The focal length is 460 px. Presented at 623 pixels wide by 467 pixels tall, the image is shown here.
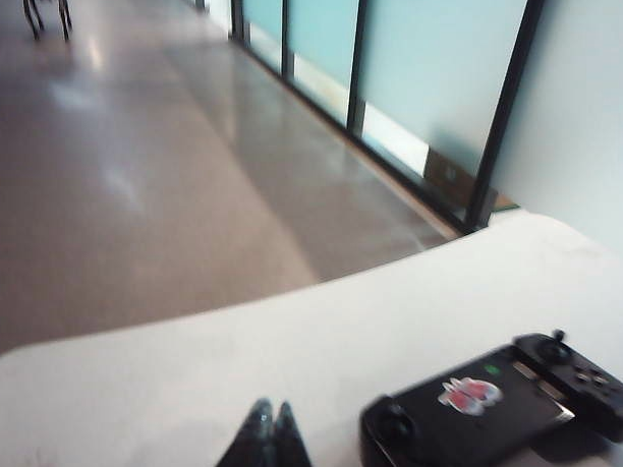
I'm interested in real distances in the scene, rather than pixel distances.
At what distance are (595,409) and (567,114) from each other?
1.21 metres

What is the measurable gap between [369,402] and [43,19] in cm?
480.2

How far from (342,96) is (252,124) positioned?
0.55m

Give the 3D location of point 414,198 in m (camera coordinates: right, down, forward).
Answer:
(0.477, -0.160, 2.125)

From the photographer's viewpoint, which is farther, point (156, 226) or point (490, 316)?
point (156, 226)

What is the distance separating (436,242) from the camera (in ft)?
6.00

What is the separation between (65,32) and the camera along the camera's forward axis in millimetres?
3787

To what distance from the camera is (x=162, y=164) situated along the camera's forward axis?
2220mm

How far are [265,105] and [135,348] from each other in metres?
2.70

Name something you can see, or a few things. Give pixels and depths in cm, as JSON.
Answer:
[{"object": "remote control", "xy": [492, 403], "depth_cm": 36.1}]

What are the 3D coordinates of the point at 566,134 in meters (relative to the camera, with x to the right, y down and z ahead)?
(0.741, -0.287, 1.342)

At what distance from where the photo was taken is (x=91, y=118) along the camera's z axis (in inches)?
101.19

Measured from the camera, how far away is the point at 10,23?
12.902 ft

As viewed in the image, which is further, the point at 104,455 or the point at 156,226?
the point at 156,226

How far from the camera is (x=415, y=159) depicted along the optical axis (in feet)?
6.99

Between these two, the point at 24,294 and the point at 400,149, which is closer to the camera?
the point at 24,294

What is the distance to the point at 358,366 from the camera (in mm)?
420

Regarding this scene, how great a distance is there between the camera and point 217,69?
342.0 cm
